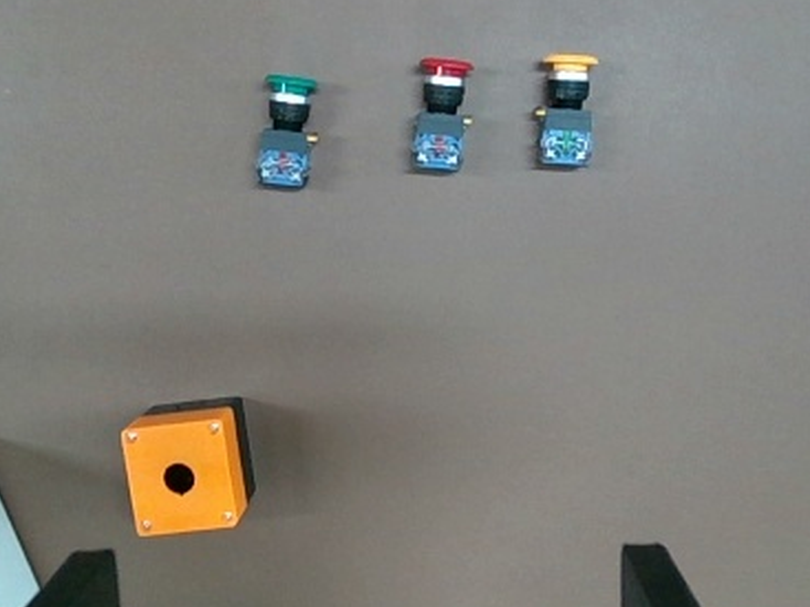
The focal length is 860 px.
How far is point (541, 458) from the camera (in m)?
0.650
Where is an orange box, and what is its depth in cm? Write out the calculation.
Location: (188, 446)
Opposite edges: (127, 473), (250, 461)
Size in pixels = sqrt((250 - 127)^2 + (473 - 461)^2) = 124 px
Physical size: about 8.5 cm
Distance from the camera = focal length * physical size / size in pixels = 860 * 8.5 / 124 = 59.0 cm
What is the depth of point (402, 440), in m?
0.650
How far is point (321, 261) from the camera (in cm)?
63.8
